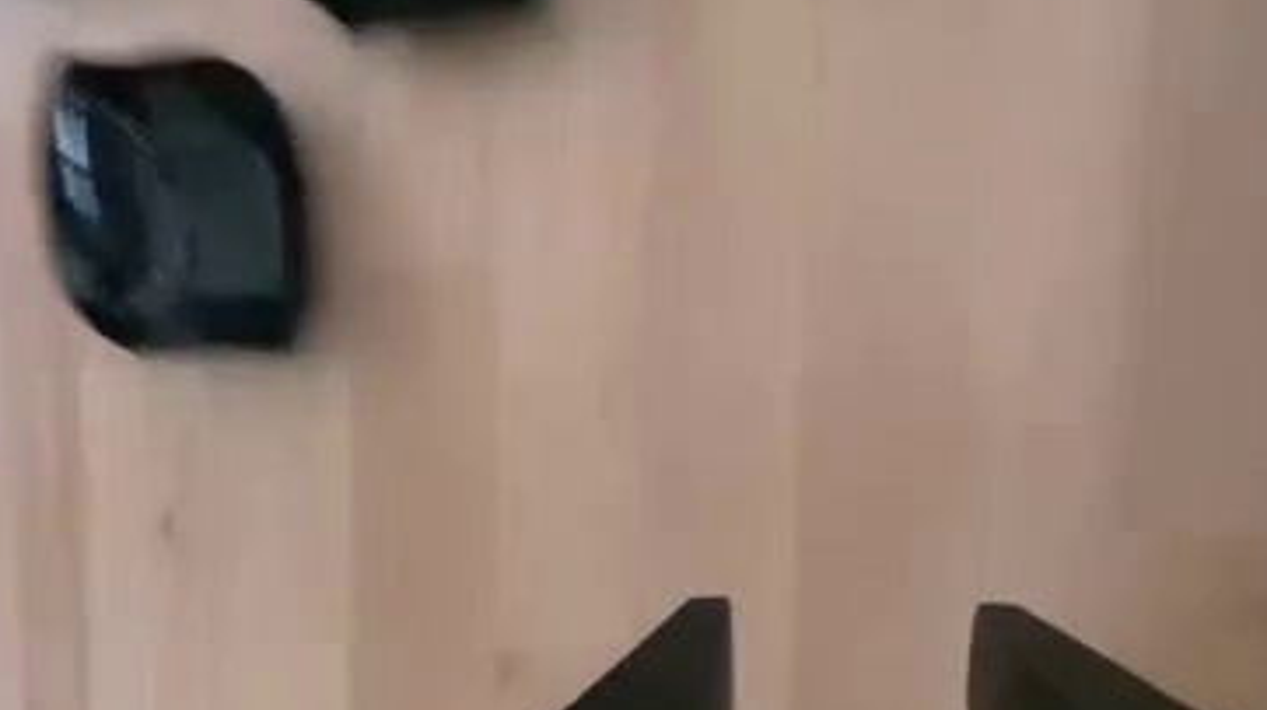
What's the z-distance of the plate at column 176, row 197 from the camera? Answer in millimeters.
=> 331 mm
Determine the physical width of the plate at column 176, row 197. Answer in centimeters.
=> 8 cm
